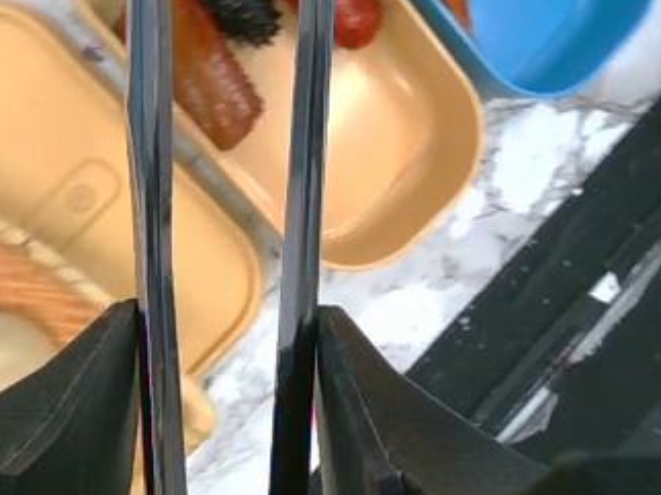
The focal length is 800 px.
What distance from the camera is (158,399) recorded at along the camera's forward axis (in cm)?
14.3

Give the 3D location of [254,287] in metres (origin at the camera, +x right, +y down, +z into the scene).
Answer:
(-0.034, 0.017, 0.355)

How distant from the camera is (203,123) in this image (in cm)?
32.2

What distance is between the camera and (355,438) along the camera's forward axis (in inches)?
3.50

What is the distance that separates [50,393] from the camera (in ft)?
0.318

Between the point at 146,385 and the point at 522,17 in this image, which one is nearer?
the point at 146,385

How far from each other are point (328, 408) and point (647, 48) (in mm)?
364

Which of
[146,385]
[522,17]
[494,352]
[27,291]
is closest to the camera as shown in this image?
[146,385]

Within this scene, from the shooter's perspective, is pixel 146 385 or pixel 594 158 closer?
pixel 146 385

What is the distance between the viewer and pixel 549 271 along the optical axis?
41.9 centimetres

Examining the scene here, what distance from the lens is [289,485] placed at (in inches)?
5.02

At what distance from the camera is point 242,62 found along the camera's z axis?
34.1cm

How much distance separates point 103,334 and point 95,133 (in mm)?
220

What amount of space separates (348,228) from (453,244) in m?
0.060

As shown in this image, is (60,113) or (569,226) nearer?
(60,113)

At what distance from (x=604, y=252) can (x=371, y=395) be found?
1.169ft

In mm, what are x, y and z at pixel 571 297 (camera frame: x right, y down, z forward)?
(124, 25, 425)

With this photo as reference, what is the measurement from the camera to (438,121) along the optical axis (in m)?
0.370

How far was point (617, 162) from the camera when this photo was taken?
0.423 meters

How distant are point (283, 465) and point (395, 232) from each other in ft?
0.761

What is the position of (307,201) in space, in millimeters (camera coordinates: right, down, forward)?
(-4, -8, 142)

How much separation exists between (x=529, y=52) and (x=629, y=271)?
0.131 m

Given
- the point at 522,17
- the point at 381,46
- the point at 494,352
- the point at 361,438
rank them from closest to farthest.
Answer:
the point at 361,438 → the point at 381,46 → the point at 522,17 → the point at 494,352
